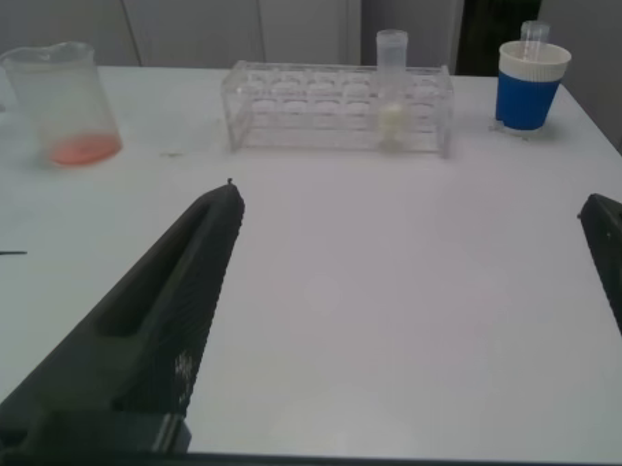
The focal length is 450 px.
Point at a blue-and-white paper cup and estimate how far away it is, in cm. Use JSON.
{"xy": [529, 82], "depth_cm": 48.6}
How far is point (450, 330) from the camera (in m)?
0.310
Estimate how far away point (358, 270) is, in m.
0.352
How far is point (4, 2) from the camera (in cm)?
122.3
